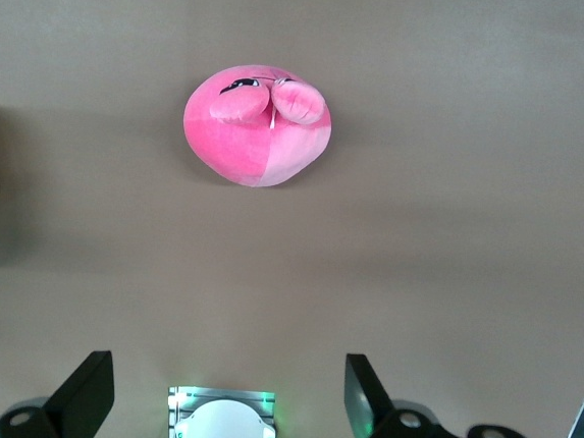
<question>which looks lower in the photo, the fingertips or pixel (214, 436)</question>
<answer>pixel (214, 436)</answer>
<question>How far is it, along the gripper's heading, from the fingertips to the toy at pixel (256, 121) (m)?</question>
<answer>0.263</answer>
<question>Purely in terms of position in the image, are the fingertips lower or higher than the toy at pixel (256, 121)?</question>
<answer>lower</answer>
